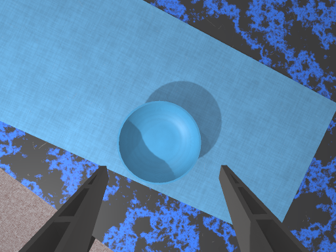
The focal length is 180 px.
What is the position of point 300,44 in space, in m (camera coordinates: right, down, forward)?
(0.244, -0.149, 0.335)

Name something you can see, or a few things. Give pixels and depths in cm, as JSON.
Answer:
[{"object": "bowl", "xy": [159, 142], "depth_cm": 31.7}]

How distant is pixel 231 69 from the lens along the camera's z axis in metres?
0.326

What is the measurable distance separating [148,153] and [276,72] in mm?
274

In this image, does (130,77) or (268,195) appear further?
(268,195)

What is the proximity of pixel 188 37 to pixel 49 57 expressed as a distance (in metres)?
0.238

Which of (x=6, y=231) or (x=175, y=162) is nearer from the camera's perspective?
(x=175, y=162)

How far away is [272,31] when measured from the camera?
0.330 m

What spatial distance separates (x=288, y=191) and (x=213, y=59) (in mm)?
283

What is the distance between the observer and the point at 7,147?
0.306 m

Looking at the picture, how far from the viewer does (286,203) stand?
13.45 inches

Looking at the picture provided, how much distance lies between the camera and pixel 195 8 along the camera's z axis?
1.047 feet

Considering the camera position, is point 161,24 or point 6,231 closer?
point 161,24

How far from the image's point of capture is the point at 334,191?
34.9 cm

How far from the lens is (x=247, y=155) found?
0.333m

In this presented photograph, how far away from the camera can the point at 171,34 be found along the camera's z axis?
31.6 cm

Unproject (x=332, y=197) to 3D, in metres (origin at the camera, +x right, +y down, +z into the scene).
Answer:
(0.315, 0.138, 0.349)

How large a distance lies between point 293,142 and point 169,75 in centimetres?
26.1
